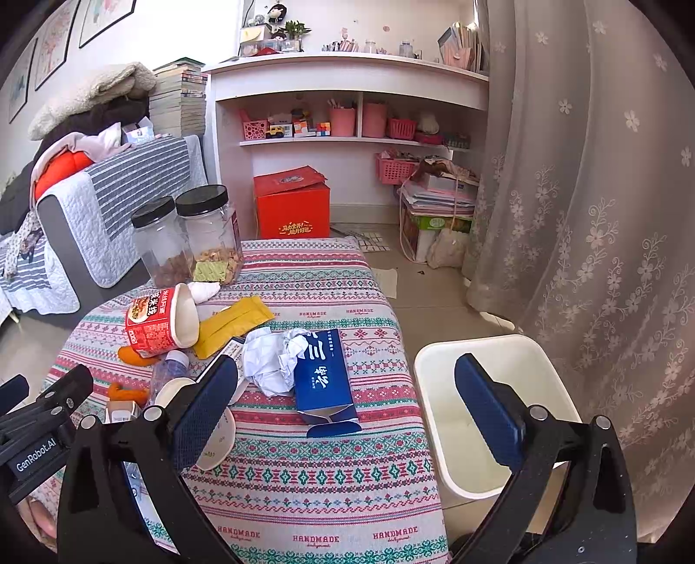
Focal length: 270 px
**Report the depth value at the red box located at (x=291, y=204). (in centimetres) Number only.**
87.0

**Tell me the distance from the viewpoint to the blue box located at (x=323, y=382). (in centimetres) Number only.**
26.0

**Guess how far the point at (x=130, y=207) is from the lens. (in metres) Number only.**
0.561

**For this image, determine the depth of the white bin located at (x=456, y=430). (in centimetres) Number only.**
37.3

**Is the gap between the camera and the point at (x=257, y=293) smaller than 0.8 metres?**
Yes

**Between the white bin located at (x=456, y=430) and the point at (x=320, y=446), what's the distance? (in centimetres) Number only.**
26.2

